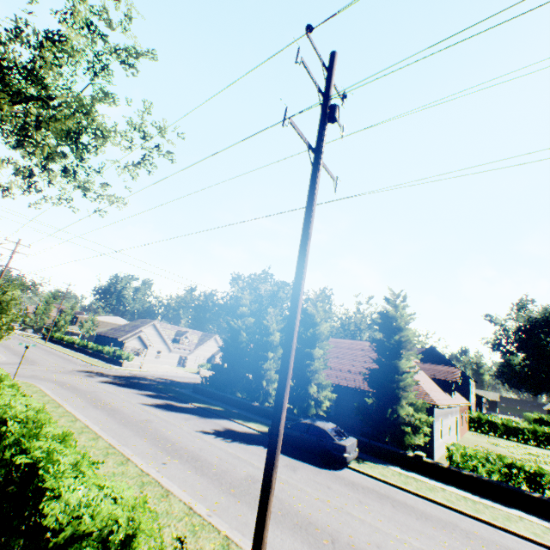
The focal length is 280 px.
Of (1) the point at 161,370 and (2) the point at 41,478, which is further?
(1) the point at 161,370

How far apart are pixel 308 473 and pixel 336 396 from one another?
11.2m

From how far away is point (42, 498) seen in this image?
4.76 m

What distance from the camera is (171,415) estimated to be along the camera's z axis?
17.5 meters

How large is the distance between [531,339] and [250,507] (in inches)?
3089

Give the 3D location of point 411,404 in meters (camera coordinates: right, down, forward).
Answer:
(8.34, 7.92, 16.84)

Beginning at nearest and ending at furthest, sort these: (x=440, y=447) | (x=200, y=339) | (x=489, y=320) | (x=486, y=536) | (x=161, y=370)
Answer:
(x=486, y=536)
(x=440, y=447)
(x=161, y=370)
(x=200, y=339)
(x=489, y=320)

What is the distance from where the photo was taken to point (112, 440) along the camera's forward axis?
466 inches

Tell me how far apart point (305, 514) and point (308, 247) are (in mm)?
8730

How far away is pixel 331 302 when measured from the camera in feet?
107

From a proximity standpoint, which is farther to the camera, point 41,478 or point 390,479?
point 390,479

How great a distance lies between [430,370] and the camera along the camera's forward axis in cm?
2933

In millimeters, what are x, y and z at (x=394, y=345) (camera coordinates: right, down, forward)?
(7854, 4645, 18016)

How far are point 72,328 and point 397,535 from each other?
3555 inches

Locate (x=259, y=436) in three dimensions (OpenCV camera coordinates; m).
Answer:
(-0.89, 9.60, 16.30)

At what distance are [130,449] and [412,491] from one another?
12.1 m

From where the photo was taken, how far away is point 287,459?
43.8ft

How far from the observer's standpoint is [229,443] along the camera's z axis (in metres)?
14.0

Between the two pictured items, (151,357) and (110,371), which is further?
(151,357)

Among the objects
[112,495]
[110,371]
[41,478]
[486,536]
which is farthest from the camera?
[110,371]

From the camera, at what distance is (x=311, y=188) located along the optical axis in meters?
5.79

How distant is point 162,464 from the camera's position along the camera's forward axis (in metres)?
10.4

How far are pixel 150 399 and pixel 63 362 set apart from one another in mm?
18924
